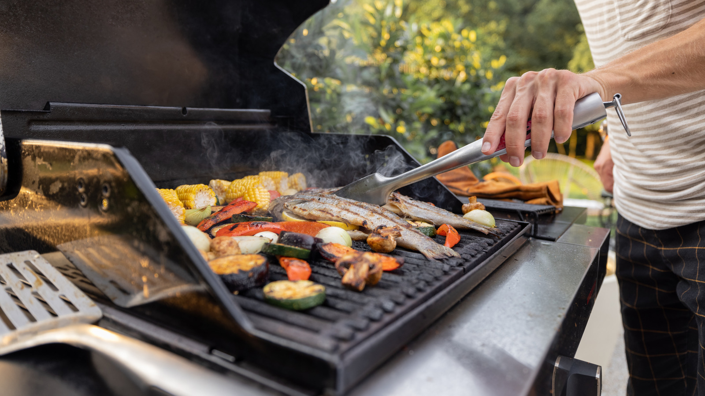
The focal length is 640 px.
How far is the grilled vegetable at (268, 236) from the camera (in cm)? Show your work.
Edge pixels: (254, 234), (277, 241)
Physical span ≈ 2.6 cm
Apparent span = √((277 − 254)² + (241 − 234)²) = 24 px
Depth = focal length × physical span ÷ apparent span = 640 × 2.6 ÷ 24 = 69.3 cm
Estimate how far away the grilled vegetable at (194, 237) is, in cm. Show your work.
Edge pixels: (187, 225), (207, 252)
Physical span ≈ 3.4 cm
Apparent span = √((207 − 187)² + (252 − 225)²) = 34 px
Depth = focal length × physical span ÷ apparent span = 640 × 3.4 ÷ 34 = 64.0 cm
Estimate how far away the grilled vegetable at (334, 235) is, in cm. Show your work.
Edge pixels: (315, 235), (352, 241)
Physical span ≈ 4.1 cm
Apparent span = √((352 − 315)² + (241 − 235)²) = 37 px
Depth = focal length × physical span ÷ apparent span = 640 × 4.1 ÷ 37 = 70.9 cm
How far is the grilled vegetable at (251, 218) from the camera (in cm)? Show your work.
Edge pixels: (230, 218), (272, 217)
Physical span ≈ 5.1 cm
Apparent span = √((272 − 230)² + (218 − 217)²) = 42 px
Depth = focal length × physical span ÷ apparent span = 640 × 5.1 ÷ 42 = 77.7 cm
